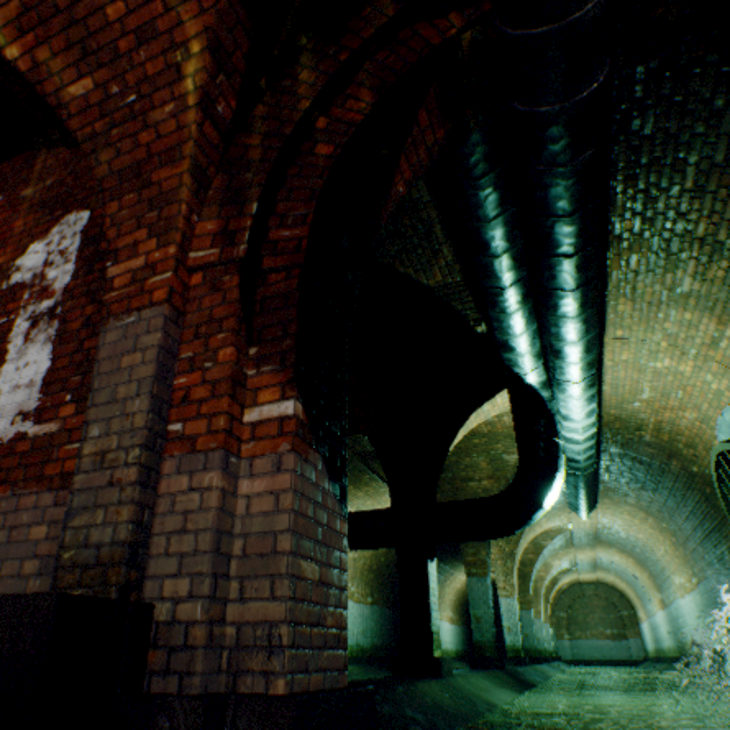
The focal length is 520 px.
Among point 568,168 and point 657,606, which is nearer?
point 568,168

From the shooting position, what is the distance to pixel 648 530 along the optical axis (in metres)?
15.6

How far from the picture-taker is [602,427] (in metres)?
10.5

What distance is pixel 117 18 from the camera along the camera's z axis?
3.32 meters

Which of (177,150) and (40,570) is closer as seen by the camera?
(40,570)

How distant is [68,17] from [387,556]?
18180mm

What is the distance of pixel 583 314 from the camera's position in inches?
219

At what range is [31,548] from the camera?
8.72 ft

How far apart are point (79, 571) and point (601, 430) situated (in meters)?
10.4

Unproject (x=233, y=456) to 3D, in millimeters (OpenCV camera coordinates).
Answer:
(-630, 446, 2442)

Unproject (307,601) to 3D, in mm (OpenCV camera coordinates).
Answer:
(-260, 1061, 2238)

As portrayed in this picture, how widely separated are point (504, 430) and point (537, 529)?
7.55m

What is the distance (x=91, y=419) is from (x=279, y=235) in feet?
4.76

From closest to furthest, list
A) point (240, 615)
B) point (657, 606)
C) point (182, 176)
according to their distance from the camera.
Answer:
point (240, 615), point (182, 176), point (657, 606)

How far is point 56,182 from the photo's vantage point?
4.43m

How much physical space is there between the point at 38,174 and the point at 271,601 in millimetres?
4409

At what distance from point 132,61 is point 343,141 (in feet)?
4.58

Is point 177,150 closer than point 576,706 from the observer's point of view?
Yes

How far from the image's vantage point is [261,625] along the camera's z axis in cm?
207

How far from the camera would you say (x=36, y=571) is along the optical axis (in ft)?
8.44

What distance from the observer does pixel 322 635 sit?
230 cm

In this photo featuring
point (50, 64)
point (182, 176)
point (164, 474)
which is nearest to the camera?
point (164, 474)

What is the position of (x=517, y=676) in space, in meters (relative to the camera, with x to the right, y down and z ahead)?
(2.99, 6.17, 9.93)
